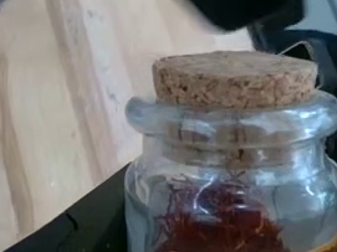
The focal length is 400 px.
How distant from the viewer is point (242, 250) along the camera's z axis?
0.201 feet

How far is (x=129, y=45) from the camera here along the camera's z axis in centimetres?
29.7

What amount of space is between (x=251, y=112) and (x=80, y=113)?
0.208 m

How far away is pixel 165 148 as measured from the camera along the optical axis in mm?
66

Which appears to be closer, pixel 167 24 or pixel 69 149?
pixel 69 149

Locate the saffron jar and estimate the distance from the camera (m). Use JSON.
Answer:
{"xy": [231, 201], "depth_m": 0.062}

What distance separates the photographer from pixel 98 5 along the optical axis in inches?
11.60

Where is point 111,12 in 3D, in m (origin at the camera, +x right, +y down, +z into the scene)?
(-0.043, -0.085, 0.298)

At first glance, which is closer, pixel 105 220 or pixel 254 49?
pixel 105 220

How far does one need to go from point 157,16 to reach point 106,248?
0.899 feet

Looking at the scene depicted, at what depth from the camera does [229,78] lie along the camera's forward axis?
0.205 feet

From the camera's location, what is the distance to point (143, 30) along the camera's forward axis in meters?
0.308

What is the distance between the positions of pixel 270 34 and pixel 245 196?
13.72 inches

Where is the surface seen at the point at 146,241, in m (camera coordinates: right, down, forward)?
(-0.004, 0.019, 0.068)

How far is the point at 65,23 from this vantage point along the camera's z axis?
276 millimetres

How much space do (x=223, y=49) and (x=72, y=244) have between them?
299mm

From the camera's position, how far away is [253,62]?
0.075 metres

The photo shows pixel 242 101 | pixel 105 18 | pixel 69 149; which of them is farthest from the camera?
pixel 105 18
